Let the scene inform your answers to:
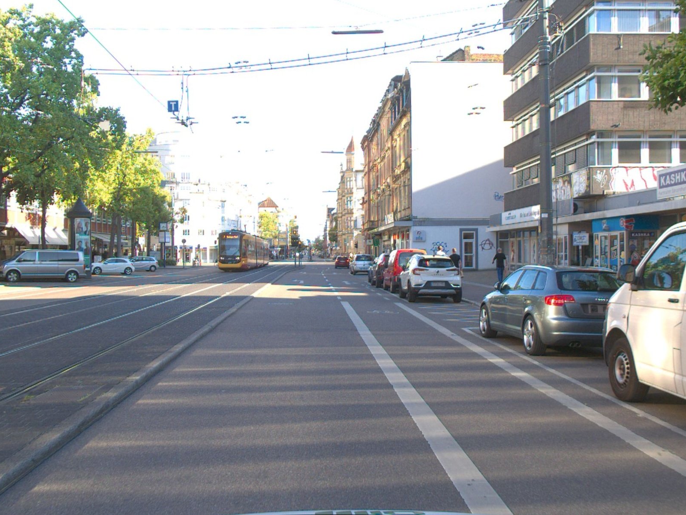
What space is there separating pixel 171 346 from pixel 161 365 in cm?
165

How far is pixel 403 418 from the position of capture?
660 centimetres

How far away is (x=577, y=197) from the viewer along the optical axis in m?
34.7

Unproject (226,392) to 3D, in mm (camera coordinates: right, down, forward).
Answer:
(-1297, 1433, 7685)

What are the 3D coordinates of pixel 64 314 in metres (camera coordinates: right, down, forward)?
(-6.93, 1.36, 17.12)

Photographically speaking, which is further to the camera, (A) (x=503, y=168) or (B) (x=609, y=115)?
(A) (x=503, y=168)

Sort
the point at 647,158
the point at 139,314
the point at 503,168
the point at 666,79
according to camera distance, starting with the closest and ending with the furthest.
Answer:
1. the point at 666,79
2. the point at 139,314
3. the point at 647,158
4. the point at 503,168

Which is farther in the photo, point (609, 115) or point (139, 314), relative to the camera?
point (609, 115)

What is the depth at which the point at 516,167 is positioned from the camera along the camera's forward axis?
4601 centimetres

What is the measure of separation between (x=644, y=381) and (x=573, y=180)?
2955cm

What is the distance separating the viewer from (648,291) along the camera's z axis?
7.31m

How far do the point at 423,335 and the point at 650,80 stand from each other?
6.16 metres

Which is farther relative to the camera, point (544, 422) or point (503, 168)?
point (503, 168)

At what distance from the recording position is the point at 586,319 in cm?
1063

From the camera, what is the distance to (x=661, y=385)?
22.9 feet

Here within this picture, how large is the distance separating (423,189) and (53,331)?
43.1 m

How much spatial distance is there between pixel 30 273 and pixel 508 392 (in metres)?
39.8

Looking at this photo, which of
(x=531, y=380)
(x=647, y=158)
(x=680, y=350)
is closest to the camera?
(x=680, y=350)

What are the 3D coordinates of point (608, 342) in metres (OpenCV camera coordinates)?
(3.09, 0.94, 8.12)

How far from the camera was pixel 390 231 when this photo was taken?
6429 cm

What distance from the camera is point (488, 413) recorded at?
22.9ft

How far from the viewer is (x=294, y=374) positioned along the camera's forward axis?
8.92m

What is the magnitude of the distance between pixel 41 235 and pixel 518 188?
43975 mm
